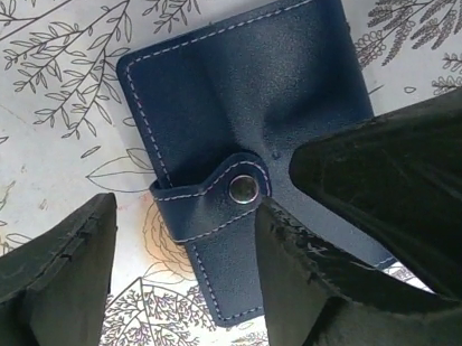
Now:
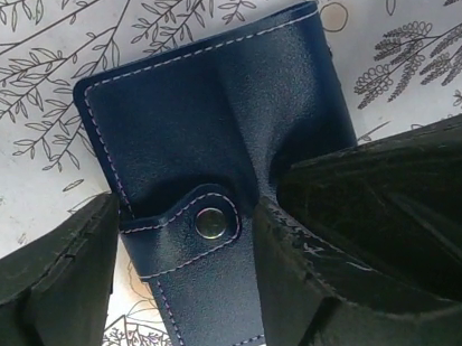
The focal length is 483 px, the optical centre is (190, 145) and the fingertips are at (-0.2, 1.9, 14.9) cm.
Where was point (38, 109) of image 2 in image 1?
[57, 79]
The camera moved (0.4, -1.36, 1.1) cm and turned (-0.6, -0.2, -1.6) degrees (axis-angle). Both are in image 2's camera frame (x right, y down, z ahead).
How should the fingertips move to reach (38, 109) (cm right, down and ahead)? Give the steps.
Match in image 1: (57, 79)
Lens distortion: small
With the camera's turn undone = (57, 79) rotated by (0.6, 0.2, 1.6) degrees = (61, 70)
Shift in y = 70 - 109 = -39 px
Pixels from centre = 70 - 145 = -75 px
Depth = (focal length * move down - pixels from centre * move ahead) / shift = (483 * (-1.36) - (-75) * 1.1) / (-39) = (-656.88 - (-82.5)) / (-39) = -574.38 / (-39) = 14.7 cm
Right of the camera = (x - centre x) * depth / focal length = (38 - 190) * 14.7 / 483 = -4.6 cm
Down from the camera = (y - centre y) * depth / focal length = (109 - 145) * 14.7 / 483 = -1.1 cm
From the fingertips = (right, down, depth) - fingertips = (-4.6, -1.1, 14.7) - (-0.2, 1.9, 14.9) = (-4.4, -3.0, -0.2) cm
Is that point where the fingertips would close? no
